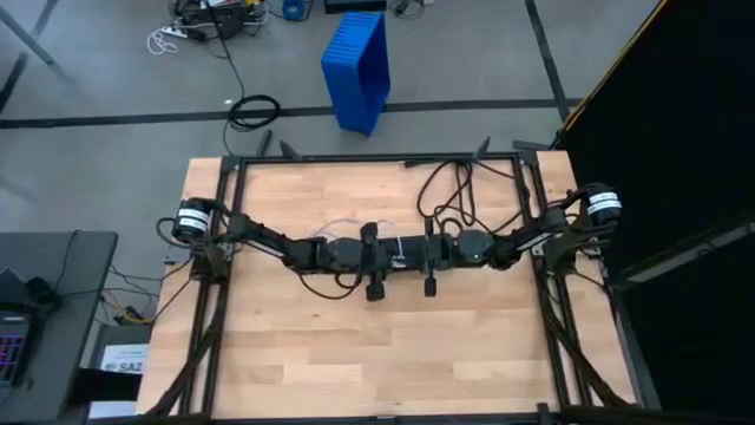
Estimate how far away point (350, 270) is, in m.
0.876
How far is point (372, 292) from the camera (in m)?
0.878
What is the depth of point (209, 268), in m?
0.893
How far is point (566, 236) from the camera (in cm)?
84.0
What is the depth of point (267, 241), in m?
0.753
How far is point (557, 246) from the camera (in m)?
0.894
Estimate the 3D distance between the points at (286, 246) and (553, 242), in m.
0.630
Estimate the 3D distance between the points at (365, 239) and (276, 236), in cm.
19.9
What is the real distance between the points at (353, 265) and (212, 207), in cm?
32.7
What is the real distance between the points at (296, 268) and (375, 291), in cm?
18.8
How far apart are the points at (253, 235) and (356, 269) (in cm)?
25.9
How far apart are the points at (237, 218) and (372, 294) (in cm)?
35.2
